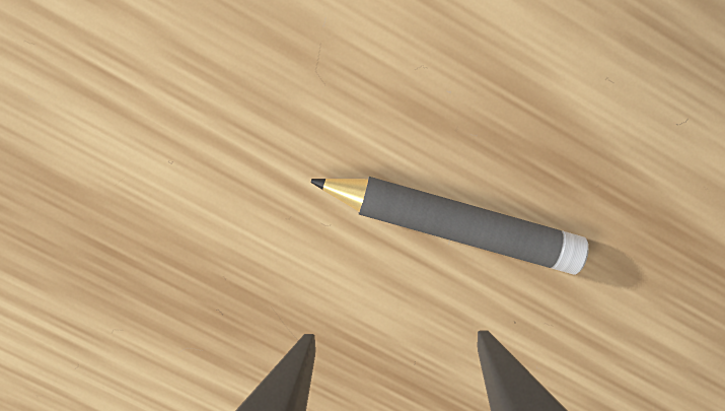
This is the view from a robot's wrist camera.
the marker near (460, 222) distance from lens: 25 centimetres.
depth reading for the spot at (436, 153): 26 centimetres.
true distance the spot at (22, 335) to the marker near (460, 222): 20 centimetres.
